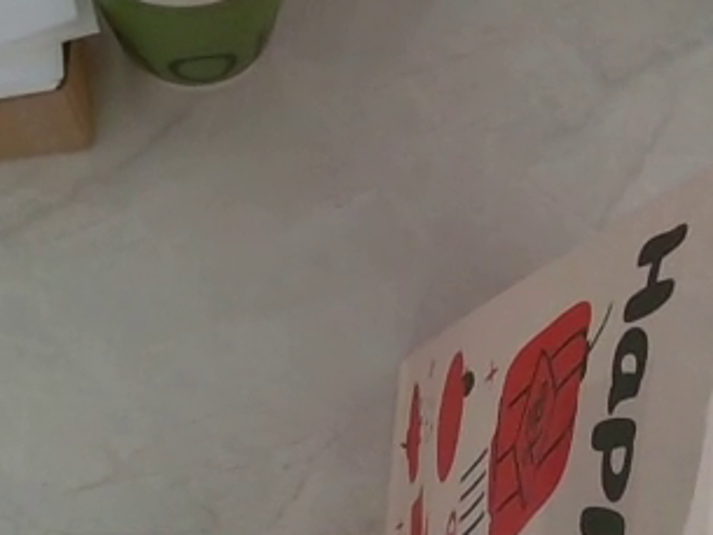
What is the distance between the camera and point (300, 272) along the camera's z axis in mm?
379

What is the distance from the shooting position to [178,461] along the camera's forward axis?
35.7 centimetres

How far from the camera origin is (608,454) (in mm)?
142

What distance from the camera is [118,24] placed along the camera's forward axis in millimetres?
345

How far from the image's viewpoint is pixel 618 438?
0.14 m

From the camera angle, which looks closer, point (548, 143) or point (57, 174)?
point (57, 174)

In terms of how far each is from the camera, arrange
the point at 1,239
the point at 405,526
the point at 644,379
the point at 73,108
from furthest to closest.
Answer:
the point at 1,239 > the point at 73,108 > the point at 405,526 > the point at 644,379

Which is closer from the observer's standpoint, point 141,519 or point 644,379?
point 644,379

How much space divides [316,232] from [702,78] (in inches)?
7.68

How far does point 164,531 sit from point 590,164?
0.775ft

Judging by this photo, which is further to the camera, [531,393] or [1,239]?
[1,239]

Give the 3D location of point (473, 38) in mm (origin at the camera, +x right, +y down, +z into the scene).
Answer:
(52, -102, 412)

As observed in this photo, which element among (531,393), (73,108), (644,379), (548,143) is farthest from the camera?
(548,143)

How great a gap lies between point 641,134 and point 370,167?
12.5cm

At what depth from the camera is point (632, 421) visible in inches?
5.40

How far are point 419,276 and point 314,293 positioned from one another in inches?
1.76

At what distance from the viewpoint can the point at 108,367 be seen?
0.36m

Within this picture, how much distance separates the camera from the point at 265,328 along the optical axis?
0.37 metres

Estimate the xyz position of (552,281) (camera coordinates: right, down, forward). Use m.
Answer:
(0.041, 0.003, 0.192)

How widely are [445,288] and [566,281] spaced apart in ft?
0.66

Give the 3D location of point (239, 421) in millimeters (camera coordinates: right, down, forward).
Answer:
(-46, 61, 363)

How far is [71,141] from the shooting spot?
0.37 m
